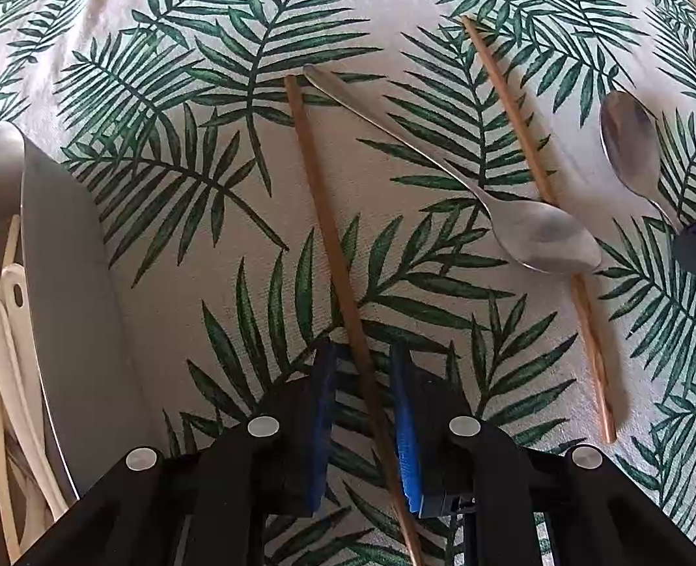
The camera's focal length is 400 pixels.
* **the surface at 223,115 / the surface at 473,331 distance:** 13.3 cm
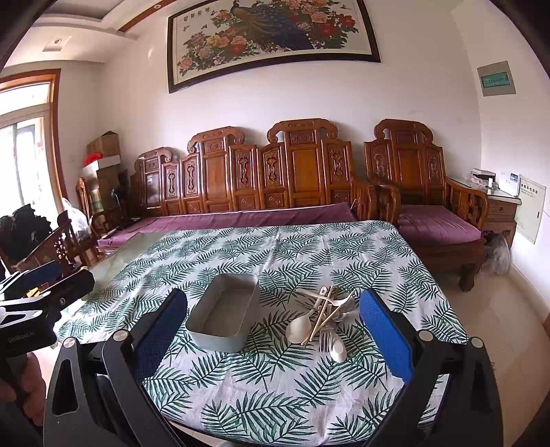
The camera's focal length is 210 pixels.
* **the surface at 191,388 / the surface at 290,177 distance:** 143.3 cm
